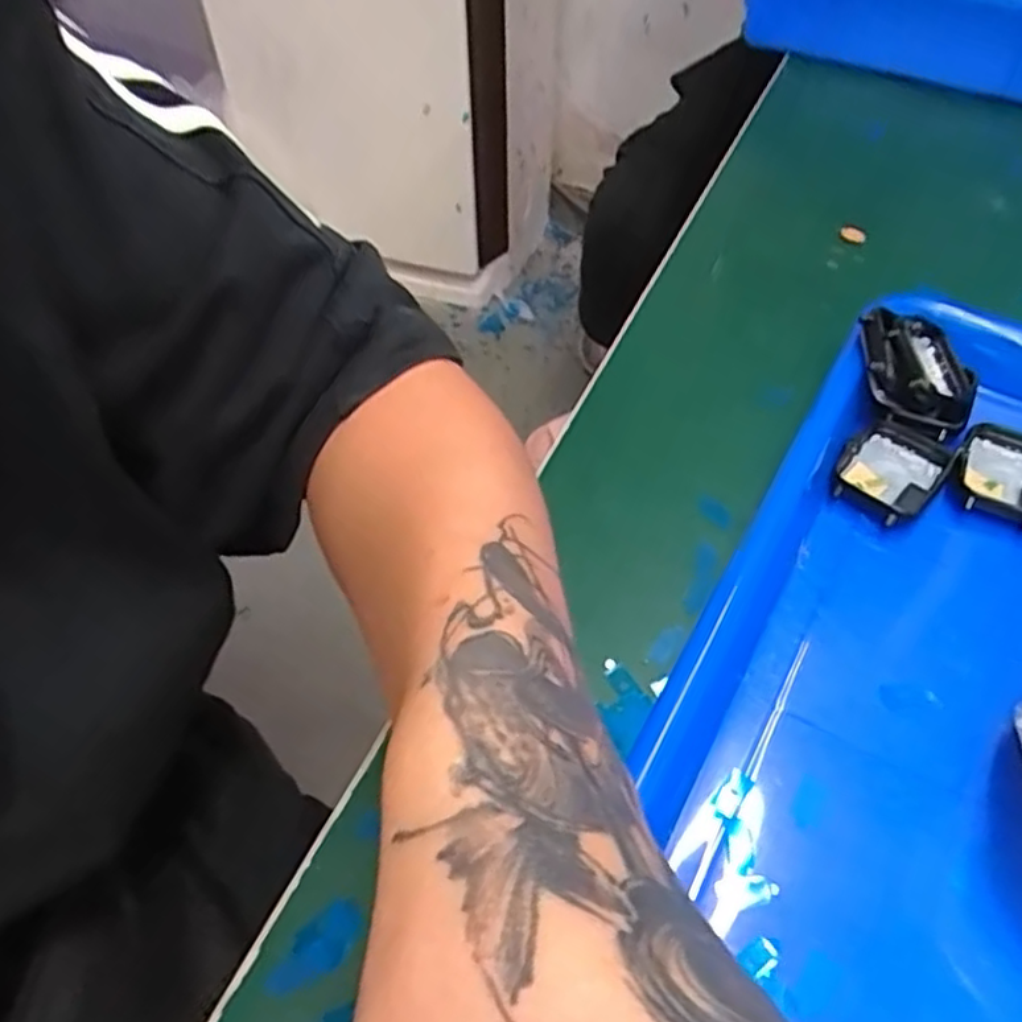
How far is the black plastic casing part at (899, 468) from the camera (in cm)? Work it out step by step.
Edge pixels: (844, 446), (938, 493)
True size ≈ 4.1 cm
Apparent size = sqrt((938 - 844)^2 + (493 - 446)^2) = 105 px
Focal length ≈ 810 px
Depth = focal length * true size / apparent size = 810 * 4.1 / 105 = 31.6 cm
